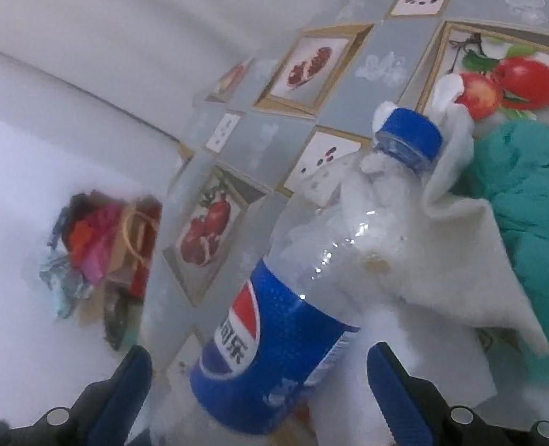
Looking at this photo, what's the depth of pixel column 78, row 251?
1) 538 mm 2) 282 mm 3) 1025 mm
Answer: 3
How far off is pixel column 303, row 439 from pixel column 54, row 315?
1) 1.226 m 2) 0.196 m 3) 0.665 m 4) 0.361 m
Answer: 1
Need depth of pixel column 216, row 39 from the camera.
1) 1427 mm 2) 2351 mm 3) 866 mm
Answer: 3
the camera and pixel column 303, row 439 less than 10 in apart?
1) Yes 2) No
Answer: 1
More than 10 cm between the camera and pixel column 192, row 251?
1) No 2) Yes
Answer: 2
